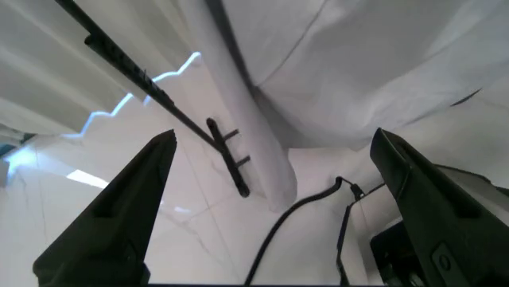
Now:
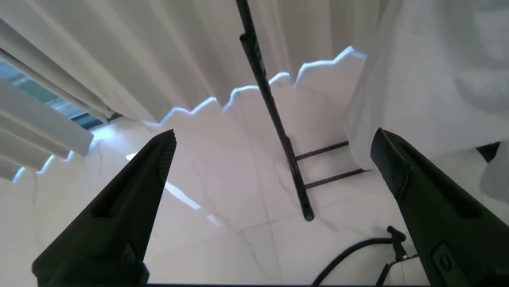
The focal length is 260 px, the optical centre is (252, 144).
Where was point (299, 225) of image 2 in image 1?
[237, 203]
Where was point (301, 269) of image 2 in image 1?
[246, 244]
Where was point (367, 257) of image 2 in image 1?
[305, 218]
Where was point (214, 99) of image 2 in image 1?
[131, 95]
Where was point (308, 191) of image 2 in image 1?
[241, 168]
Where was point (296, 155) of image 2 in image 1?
[223, 135]
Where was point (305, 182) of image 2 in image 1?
[237, 160]
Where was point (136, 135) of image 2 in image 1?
[59, 150]
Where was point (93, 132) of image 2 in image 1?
[8, 159]
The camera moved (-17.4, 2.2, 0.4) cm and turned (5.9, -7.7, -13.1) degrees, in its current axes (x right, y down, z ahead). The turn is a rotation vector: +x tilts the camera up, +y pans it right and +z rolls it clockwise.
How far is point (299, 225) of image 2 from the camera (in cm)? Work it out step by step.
In image 1: (237, 203)
Lens distortion: small
Corrected for the turn = (237, 203) rotated by (-5.9, 7.7, 13.1) degrees = (255, 230)
Disparity in x = 255 - 299 = -44 px
Pixels from centre = 255 - 252 = 3 px
Depth = (focal length * move right - pixels from centre * move ahead) / disparity = (260 * (-17.4) - 3 * 0.4) / (-44) = (-4524 - 1.2) / (-44) = -4525.2 / (-44) = 102.8 cm
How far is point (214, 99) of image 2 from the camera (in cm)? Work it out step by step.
In image 1: (131, 95)
Lens distortion: small
Corrected for the turn = (131, 95) rotated by (-5.9, 7.7, 13.1) degrees = (183, 103)
Disparity in x = 183 - 214 = -31 px
Pixels from centre = 183 - 252 = -69 px
Depth = (focal length * move right - pixels from centre * move ahead) / disparity = (260 * (-17.4) - (-69) * 0.4) / (-31) = (-4524 - (-27.6)) / (-31) = -4496.4 / (-31) = 145.0 cm
